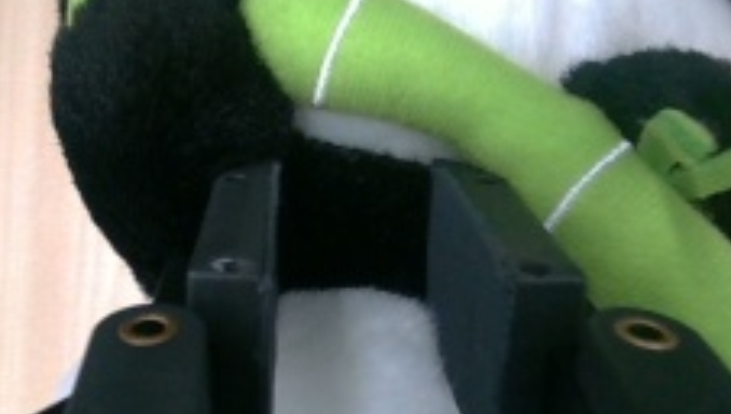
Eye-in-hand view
- the spot at pixel (59, 360) range from camera: 20 cm
- distance from camera to the spot at pixel (684, 302): 9 cm
- camera-nearest of the spot at pixel (680, 286) and the spot at pixel (24, 392): the spot at pixel (680, 286)
